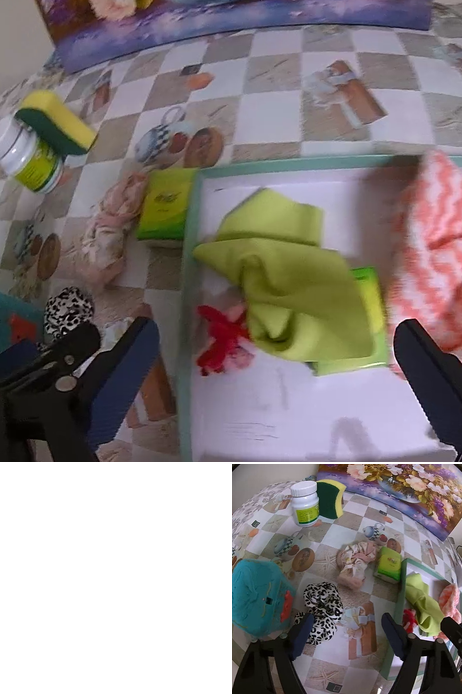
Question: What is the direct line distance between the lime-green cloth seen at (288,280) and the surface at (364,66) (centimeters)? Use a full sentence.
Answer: The lime-green cloth seen at (288,280) and the surface at (364,66) are 24.9 centimeters apart.

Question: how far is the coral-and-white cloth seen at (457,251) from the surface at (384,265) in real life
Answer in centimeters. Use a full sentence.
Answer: The estimated distance from the coral-and-white cloth seen at (457,251) to the surface at (384,265) is 5.6 centimeters.

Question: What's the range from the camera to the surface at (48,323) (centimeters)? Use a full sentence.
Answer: Seen from the camera, the surface at (48,323) lies at a depth of 23.6 centimeters.

